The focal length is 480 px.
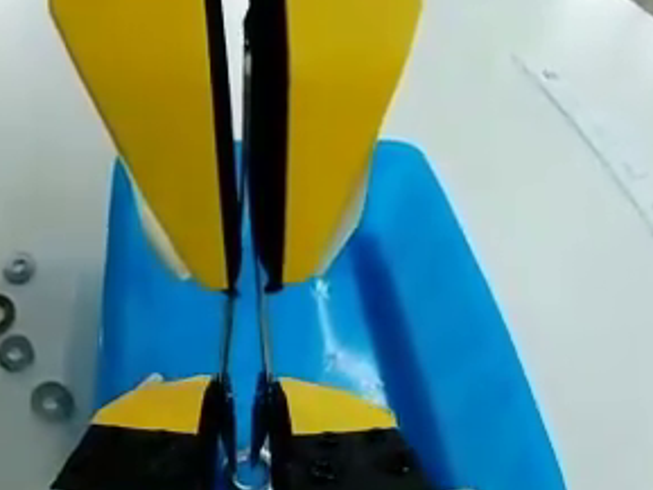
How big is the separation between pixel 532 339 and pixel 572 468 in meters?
0.066

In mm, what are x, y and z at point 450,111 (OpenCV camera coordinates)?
(89, -90, 317)

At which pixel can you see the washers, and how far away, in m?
[14, 351], 0.154 m

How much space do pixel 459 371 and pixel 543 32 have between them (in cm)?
46.5

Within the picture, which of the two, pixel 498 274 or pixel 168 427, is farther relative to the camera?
pixel 498 274

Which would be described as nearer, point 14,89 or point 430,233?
point 430,233

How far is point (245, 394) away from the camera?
168mm

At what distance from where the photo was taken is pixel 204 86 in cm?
5.7

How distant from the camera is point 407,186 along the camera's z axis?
0.637ft

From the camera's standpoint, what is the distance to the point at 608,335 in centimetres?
21.9

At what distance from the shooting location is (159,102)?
5.6cm

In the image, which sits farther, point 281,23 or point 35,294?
point 35,294

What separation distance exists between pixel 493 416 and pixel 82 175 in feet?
0.697

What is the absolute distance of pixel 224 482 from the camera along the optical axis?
0.145 meters

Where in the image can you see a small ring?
(247, 473)

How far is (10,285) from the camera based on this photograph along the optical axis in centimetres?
17.0

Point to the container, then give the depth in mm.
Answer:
(450, 337), 167 mm

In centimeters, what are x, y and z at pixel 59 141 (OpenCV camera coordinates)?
(-14.6, -5.4, 22.8)

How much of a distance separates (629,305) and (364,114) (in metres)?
0.247

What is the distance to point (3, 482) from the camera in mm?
123
